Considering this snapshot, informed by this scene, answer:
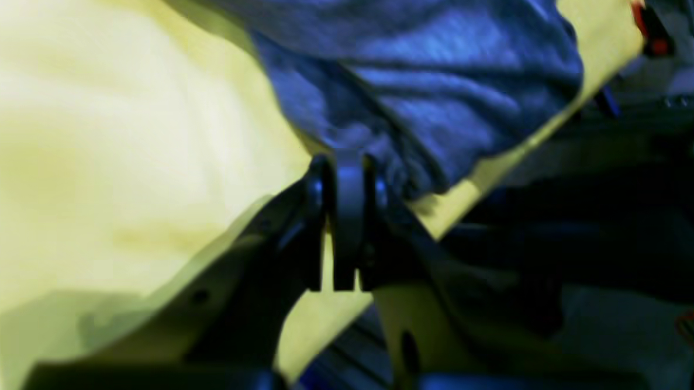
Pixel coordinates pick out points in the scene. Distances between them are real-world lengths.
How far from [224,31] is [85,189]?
0.093 meters

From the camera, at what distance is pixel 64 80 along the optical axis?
0.120 metres

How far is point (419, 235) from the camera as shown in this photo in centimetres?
7.9

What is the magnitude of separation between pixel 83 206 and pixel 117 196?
1.2cm

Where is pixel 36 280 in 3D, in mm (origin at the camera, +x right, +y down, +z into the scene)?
(-116, 32, 116)

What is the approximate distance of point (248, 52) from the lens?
15.9cm

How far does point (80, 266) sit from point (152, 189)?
4.0cm

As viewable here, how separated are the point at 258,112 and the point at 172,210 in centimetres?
6.2

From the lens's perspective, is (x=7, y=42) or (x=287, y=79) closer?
(x=7, y=42)

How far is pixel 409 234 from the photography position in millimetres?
80

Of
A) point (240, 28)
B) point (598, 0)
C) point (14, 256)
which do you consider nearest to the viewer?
point (14, 256)

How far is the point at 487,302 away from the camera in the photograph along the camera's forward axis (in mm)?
61

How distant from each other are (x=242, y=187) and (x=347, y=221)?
0.082 metres

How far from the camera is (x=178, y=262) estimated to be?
0.142 metres

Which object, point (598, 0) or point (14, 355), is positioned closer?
point (14, 355)

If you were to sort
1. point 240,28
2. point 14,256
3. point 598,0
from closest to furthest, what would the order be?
point 14,256, point 240,28, point 598,0

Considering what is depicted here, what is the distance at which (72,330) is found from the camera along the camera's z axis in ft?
0.400

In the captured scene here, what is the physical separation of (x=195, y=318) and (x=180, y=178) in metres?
0.104

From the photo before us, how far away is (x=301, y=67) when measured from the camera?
168mm

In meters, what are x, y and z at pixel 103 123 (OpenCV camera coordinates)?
(-0.099, -0.029, 0.127)

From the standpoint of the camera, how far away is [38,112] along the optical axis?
0.116 metres

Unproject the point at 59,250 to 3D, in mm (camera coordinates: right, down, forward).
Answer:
(-110, 21, 120)

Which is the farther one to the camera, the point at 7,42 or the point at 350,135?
the point at 350,135
